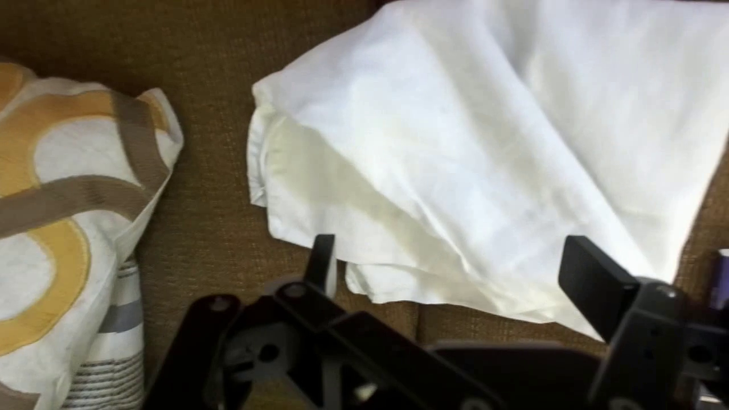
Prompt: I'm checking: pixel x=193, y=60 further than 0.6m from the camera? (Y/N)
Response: N.

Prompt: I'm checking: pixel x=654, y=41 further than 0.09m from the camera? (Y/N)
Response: Y.

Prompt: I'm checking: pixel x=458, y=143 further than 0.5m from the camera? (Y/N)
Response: N.

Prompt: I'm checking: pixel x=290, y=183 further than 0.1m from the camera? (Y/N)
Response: Y.

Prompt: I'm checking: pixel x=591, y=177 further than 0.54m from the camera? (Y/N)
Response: N.

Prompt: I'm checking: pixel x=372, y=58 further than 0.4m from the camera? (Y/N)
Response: N.

